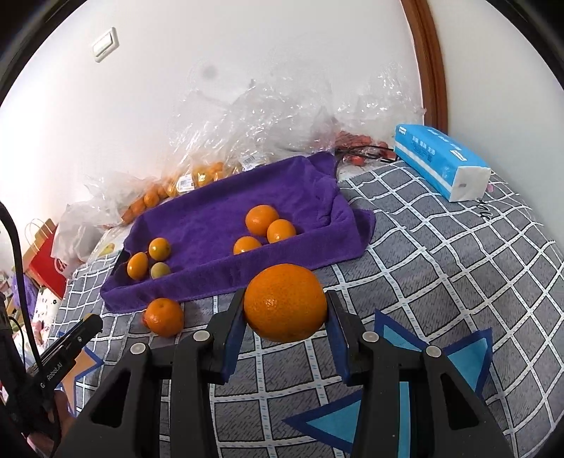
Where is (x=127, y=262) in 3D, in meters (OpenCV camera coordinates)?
(-0.237, 0.034, 0.259)

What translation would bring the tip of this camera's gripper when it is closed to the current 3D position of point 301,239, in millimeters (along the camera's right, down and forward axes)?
(12, -38, 70)

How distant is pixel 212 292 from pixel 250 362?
0.088m

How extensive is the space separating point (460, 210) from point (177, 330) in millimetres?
350

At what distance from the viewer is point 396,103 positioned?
344 mm

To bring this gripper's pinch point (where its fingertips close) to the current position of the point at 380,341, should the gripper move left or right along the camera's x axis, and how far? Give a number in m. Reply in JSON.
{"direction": "right", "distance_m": 0.035}

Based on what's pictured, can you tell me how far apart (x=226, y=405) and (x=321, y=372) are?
7.7cm

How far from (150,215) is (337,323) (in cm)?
39.3

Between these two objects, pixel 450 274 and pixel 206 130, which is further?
pixel 206 130

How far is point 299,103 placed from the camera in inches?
11.80

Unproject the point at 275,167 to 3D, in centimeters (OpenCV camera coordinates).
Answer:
(-1.8, -12.3, 35.4)

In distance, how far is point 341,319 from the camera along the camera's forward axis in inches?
3.47

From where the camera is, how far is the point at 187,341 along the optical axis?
6.9cm

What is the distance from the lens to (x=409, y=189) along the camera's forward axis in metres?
0.256

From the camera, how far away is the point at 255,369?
0.480ft

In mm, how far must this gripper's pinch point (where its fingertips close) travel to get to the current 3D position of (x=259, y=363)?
67

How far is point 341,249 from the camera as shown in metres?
0.204

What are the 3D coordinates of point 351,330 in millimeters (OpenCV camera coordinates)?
(27, 37, 81)

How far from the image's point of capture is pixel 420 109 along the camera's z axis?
0.335 metres

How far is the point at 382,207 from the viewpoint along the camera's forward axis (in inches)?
10.07

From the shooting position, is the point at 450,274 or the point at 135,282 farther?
the point at 135,282

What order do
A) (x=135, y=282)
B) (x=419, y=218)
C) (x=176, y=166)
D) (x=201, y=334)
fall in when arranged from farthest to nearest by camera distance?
(x=176, y=166) → (x=135, y=282) → (x=419, y=218) → (x=201, y=334)

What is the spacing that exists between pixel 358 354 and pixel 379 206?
22.6 cm

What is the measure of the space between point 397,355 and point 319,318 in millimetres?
42

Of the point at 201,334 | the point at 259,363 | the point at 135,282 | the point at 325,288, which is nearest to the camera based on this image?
the point at 201,334

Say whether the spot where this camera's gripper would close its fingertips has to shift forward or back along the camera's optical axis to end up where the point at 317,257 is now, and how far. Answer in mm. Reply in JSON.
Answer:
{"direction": "forward", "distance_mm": 76}

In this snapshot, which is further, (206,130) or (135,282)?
(206,130)
